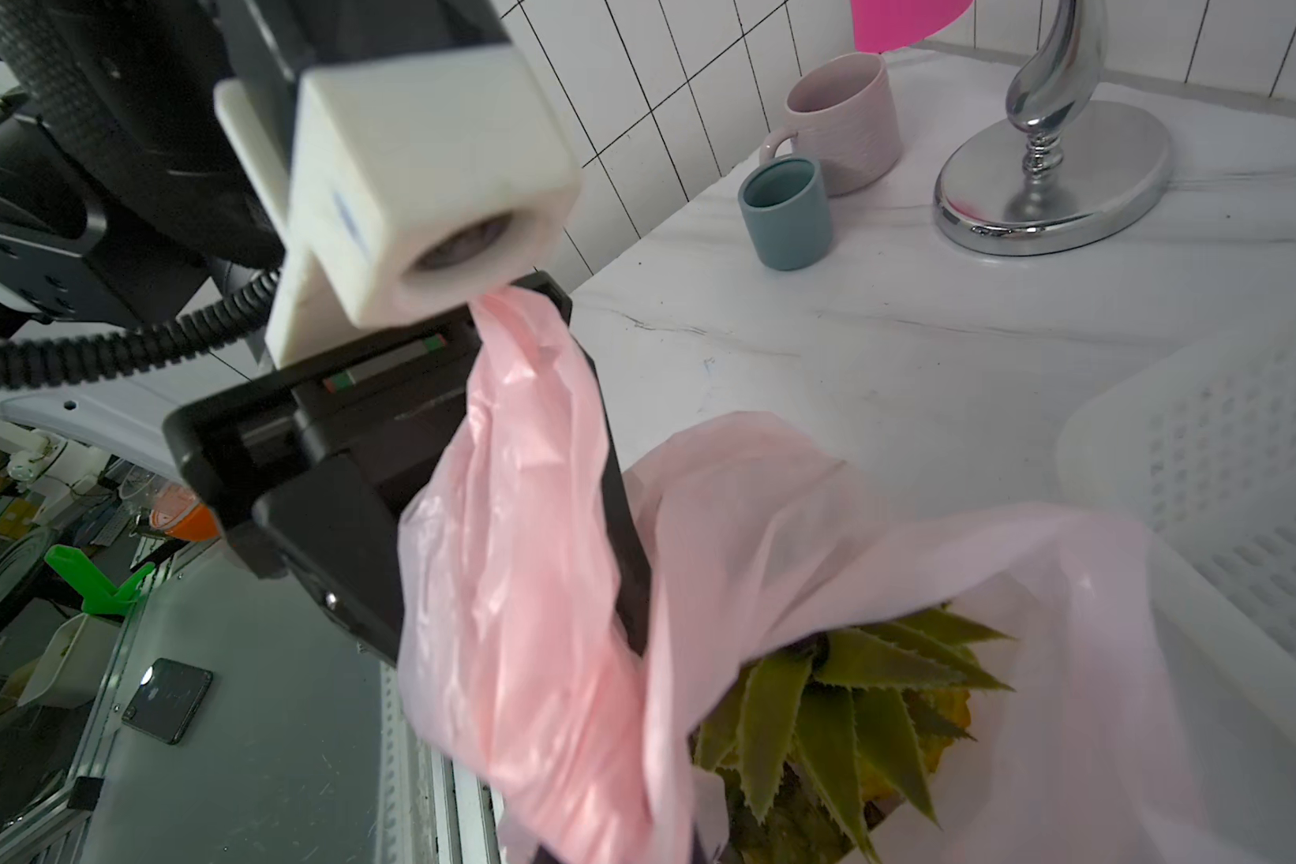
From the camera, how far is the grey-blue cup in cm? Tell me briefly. Depth: 49.4 centimetres.
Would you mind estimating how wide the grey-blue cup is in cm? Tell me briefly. Probably around 7.3 centimetres.
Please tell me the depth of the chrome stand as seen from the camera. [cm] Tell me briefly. I'd say 40.9 centimetres.
